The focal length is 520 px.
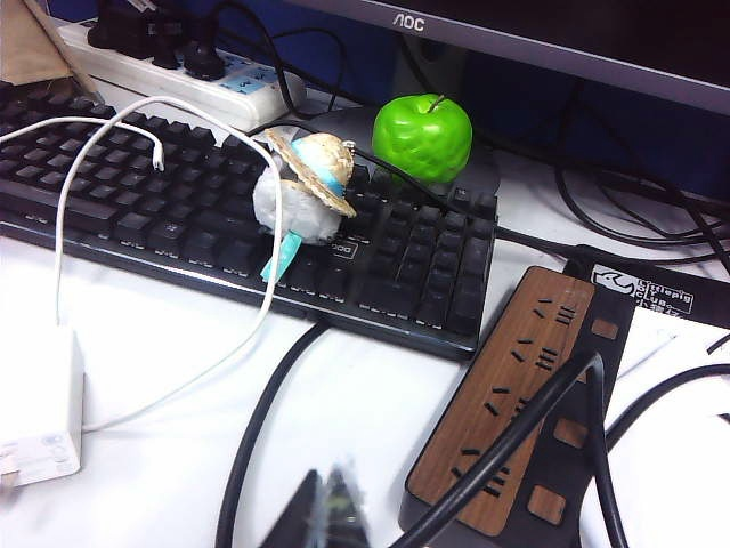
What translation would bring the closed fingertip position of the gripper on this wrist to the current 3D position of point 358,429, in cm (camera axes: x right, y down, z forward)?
(0.2, 4.7, 18.1)

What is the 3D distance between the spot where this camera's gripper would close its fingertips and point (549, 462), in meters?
0.17

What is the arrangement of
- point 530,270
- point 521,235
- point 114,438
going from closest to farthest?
point 114,438
point 530,270
point 521,235

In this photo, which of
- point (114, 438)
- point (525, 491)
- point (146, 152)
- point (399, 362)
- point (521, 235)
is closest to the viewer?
point (525, 491)

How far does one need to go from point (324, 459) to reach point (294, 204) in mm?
139

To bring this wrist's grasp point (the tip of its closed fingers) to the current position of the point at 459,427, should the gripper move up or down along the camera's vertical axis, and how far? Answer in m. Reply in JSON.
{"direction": "down", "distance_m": 0.037}

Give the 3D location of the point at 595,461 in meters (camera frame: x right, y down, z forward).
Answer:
(0.101, 0.085, 0.235)

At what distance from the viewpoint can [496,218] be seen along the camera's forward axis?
1.243 feet

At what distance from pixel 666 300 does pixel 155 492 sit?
36.1 cm

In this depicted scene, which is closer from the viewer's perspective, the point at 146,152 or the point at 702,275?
the point at 146,152

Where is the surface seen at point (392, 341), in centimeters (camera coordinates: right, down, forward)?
(1.3, 4.3, 31.8)

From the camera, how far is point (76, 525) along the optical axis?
0.737 feet

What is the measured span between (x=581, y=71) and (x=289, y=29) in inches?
13.50

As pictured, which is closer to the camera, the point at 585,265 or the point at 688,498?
the point at 688,498

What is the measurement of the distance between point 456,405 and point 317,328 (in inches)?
4.10

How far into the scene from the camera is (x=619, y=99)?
1.666 ft

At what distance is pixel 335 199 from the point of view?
306 millimetres

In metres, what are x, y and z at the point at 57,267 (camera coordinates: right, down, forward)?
(-0.196, -0.003, 0.325)

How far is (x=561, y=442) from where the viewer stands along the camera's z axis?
9.63 inches

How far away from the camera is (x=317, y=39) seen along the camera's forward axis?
1.865ft

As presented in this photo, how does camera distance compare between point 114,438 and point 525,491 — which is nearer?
point 525,491

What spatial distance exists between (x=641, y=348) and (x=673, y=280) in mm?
93

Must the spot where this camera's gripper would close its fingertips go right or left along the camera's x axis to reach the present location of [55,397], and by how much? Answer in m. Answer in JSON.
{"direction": "left", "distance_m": 0.131}

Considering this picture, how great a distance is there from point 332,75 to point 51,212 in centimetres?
34.9

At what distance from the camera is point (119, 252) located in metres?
0.33

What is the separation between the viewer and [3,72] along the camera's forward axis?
0.44 meters

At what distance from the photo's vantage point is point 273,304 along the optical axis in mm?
324
